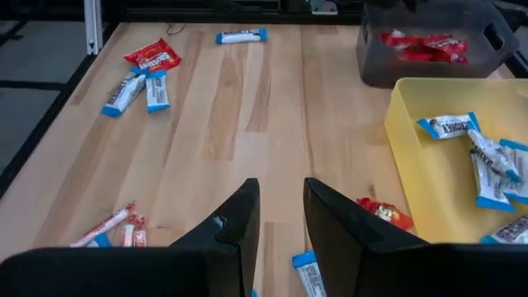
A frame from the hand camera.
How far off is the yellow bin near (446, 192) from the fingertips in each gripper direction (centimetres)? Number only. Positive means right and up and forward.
(20.9, -10.7, 18.3)
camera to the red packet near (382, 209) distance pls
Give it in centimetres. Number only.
28.7
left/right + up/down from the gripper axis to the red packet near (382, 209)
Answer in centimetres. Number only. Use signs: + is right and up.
(11.8, -10.9)
